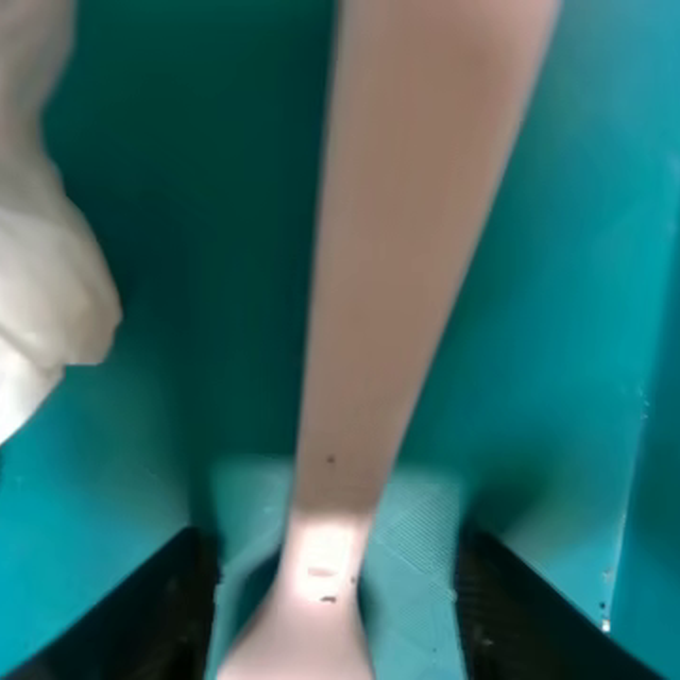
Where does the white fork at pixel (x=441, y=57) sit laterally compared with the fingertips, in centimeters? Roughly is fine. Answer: 1 centimeter to the right
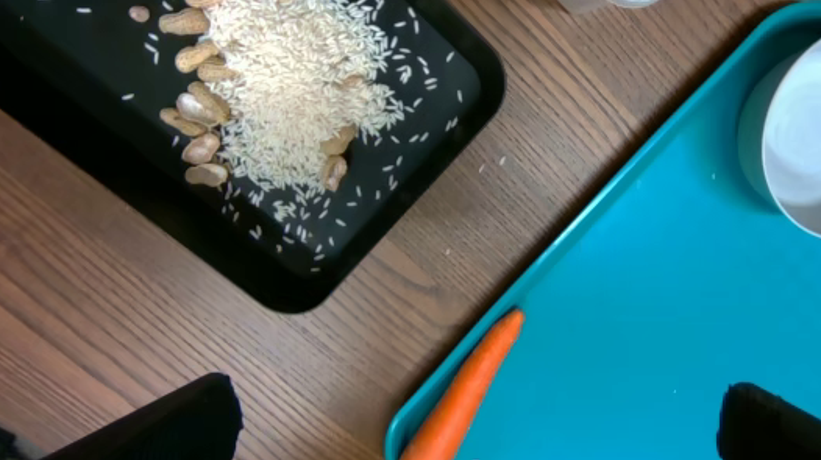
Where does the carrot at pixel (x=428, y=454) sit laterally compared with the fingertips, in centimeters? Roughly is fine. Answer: 3 centimeters to the left
